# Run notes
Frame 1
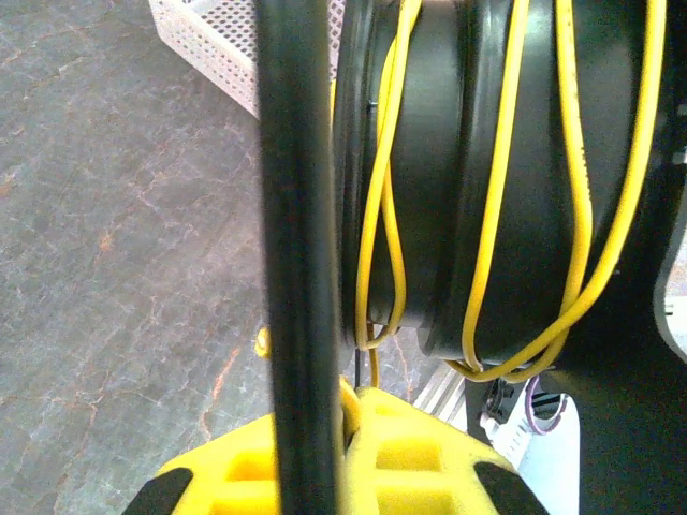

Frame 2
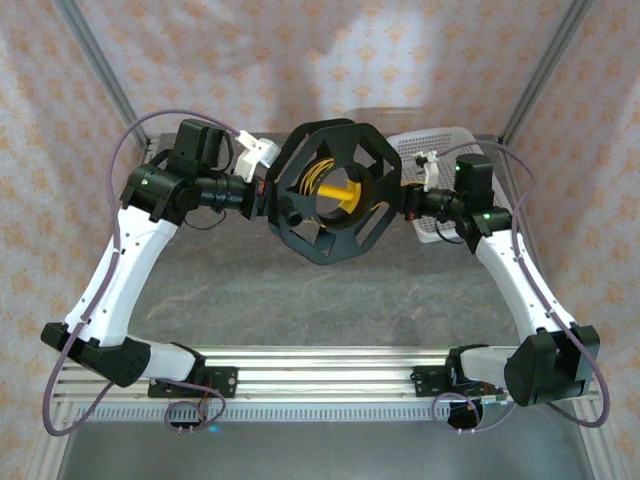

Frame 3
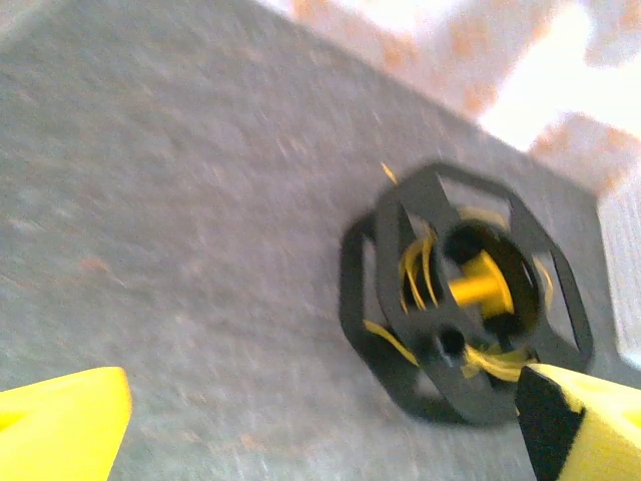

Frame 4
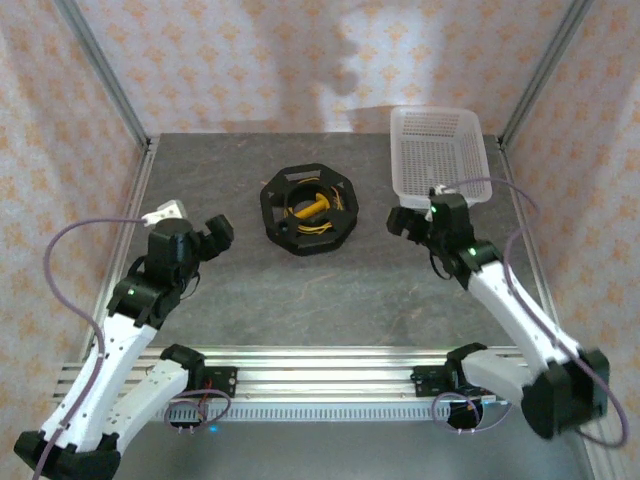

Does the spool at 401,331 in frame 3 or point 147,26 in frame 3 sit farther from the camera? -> point 147,26 in frame 3
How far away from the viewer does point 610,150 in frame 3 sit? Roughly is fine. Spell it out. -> six hundred five millimetres
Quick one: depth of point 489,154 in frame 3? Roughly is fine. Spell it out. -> five hundred ninety-two millimetres
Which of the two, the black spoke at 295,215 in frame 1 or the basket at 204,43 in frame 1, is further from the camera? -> the basket
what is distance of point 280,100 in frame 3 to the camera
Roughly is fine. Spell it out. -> four hundred sixty-nine millimetres
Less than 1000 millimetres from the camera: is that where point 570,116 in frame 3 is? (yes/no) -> yes
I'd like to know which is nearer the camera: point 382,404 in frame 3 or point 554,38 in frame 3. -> point 382,404 in frame 3
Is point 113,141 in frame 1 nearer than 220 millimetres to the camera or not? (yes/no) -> no
